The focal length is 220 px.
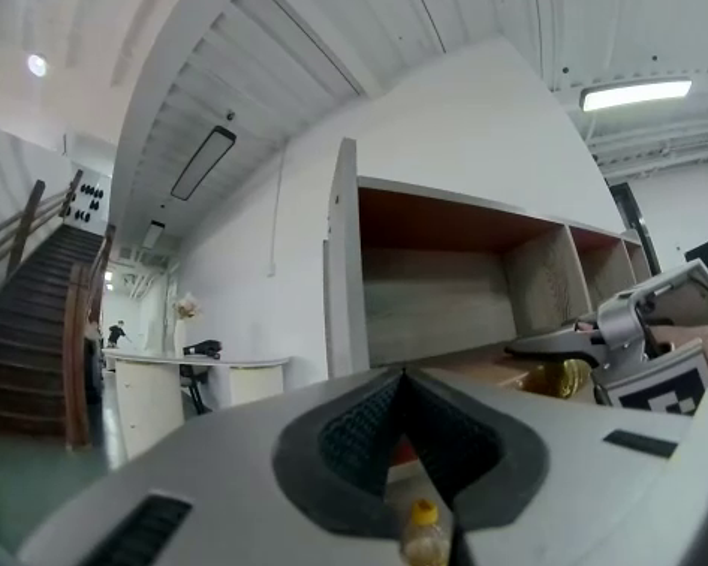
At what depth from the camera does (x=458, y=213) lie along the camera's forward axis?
21.0 cm

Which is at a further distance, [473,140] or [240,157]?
[240,157]

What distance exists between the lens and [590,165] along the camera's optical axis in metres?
0.512

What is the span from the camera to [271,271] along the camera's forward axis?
1644 mm

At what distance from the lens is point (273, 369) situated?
1306mm

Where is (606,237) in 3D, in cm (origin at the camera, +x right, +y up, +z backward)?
(50.5, 8.0, -27.8)

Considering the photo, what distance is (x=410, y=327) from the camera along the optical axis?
29.1 centimetres

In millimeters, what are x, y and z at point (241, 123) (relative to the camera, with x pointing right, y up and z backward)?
(-1053, 1364, -1667)

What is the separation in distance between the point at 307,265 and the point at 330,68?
1425 mm

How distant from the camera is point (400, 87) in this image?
117.0 cm

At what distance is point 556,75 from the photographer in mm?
899

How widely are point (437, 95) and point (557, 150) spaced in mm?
774

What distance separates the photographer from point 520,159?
70.1 cm

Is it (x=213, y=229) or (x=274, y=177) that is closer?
(x=274, y=177)

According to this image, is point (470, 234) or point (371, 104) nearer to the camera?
point (470, 234)

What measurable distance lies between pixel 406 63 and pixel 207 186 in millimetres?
2557

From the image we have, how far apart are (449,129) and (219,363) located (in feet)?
5.676

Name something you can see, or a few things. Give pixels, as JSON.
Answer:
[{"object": "bottle", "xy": [424, 544]}]
